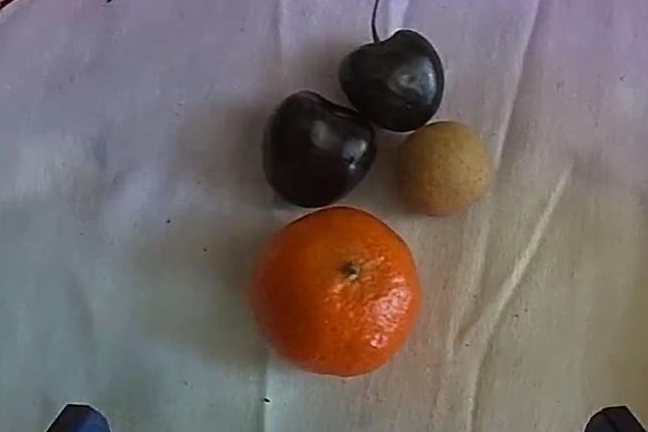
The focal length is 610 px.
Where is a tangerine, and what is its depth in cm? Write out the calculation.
Location: (337, 298)
Edges: (295, 364), (378, 219)
Apparent size = √((378 − 295)² + (364 − 219)²) = 167 px
Real size ≈ 3.9 cm
Distance from the camera = focal length × real size ÷ apparent size = 610 × 3.9 ÷ 167 = 14.2 cm
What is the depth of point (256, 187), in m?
0.17
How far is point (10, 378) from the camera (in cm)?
15.5
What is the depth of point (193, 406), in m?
0.16
